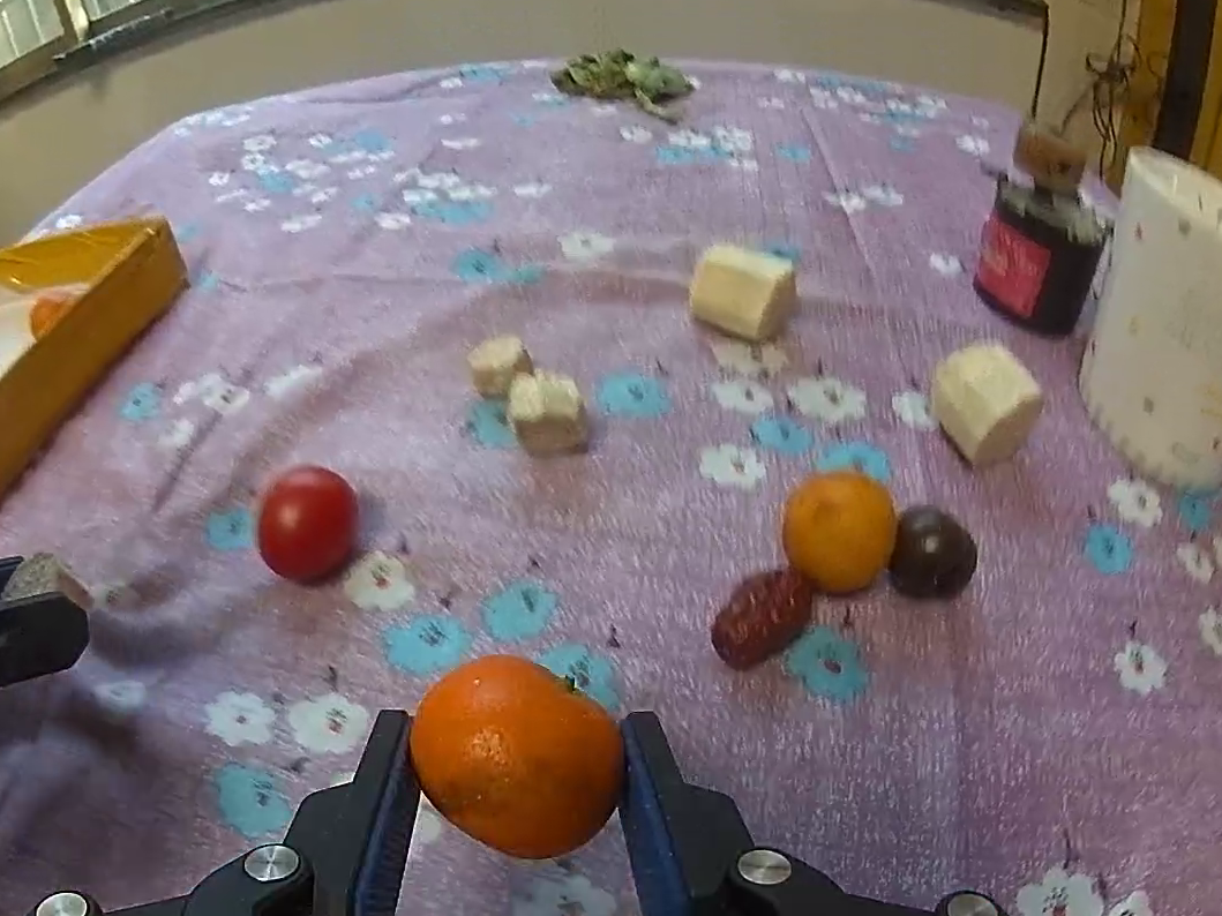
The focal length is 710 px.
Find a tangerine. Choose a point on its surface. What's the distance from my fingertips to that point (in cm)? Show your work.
Where the fingertips would meet: pixel (514, 742), depth ~ 12.9 cm
Tangerine: pixel (517, 757), depth ~ 9.7 cm
Forward = object depth - fingertip depth = 9.7 - 12.9 = -3.2 cm
Right of the fingertips ~ 0.0 cm
Down from the fingertips ~ -0.7 cm
Total distance = sqrt(forward**2 + right**2 + down**2) = sqrt((-3.2)**2 + 0.0**2 + (-0.7)**2) = 3.3 cm
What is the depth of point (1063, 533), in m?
0.177
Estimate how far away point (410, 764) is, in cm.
10.4
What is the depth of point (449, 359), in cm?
25.9
